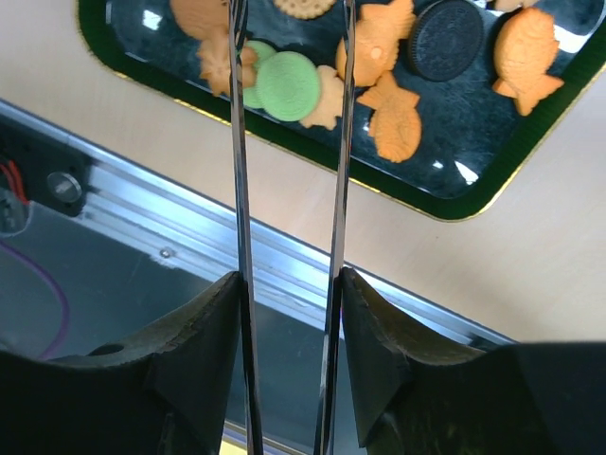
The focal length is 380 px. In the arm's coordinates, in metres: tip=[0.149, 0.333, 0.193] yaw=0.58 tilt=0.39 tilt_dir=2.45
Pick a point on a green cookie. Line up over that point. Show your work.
Green cookie: at (289, 87)
Spot straight below the gripper: (321, 161)
Error right in the image ≈ -0.022 m
Error up in the image ≈ 0.053 m
Image right, in the arm's axes = (cos(yaw), sin(yaw)) = (cos(0.58), sin(0.58)) = (0.836, 0.548)
Image up, in the arm's axes = (-sin(yaw), cos(yaw)) = (-0.548, 0.836)
Move = error right · image right + error up · image up = -0.022 · (0.836, 0.548) + 0.053 · (-0.548, 0.836) = (-0.047, 0.032) m
Goal = tip + move = (0.149, 0.333) + (-0.047, 0.032) = (0.102, 0.365) m
Length of the move = √((-0.047)² + 0.032²) = 0.057 m
Already lined up (within 0.02 m)? 0.057 ≥ 0.02, so no
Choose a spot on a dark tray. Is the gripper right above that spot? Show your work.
Dark tray: at (476, 142)
Spot straight below the gripper: (321, 161)
Error right in the image ≈ 0.112 m
Error up in the image ≈ 0.012 m
Image right, in the arm's axes = (cos(yaw), sin(yaw)) = (cos(0.58), sin(0.58)) = (0.836, 0.548)
Image up, in the arm's axes = (-sin(yaw), cos(yaw)) = (-0.548, 0.836)
Move = error right · image right + error up · image up = 0.112 · (0.836, 0.548) + 0.012 · (-0.548, 0.836) = (0.087, 0.071) m
Goal = tip + move = (0.149, 0.333) + (0.087, 0.071) = (0.236, 0.404) m
Length of the move = √(0.087² + 0.071²) = 0.112 m
Lined up (within 0.02 m)? 0.112 ≥ 0.02, so no
